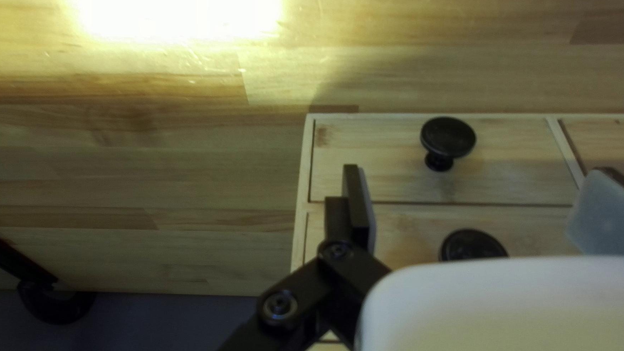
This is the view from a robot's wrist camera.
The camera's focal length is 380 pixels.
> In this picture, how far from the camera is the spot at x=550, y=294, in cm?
Close to 6.9 cm.
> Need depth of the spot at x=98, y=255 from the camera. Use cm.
Somewhere near 48.4 cm.
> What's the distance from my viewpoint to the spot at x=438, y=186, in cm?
Depth: 22.2 cm.
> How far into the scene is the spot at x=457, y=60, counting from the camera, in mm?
Around 238 mm.
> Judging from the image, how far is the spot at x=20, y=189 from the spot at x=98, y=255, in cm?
Roughly 14.8 cm.
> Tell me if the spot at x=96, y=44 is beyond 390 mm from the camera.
no
